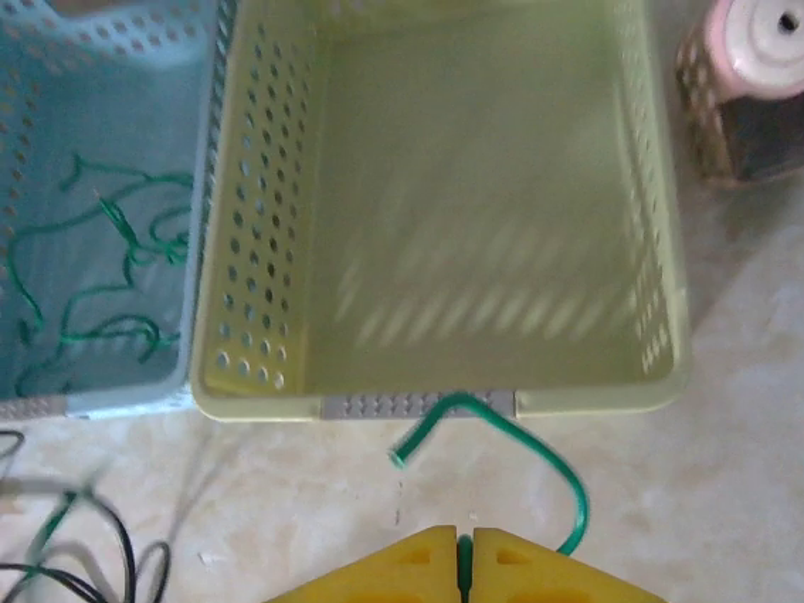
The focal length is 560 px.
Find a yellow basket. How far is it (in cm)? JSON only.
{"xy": [445, 206], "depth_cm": 33.2}
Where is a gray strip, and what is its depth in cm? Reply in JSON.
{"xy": [402, 405], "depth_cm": 22.1}
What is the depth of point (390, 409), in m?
0.22
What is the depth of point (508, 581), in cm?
7.2
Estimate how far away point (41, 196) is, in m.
0.41
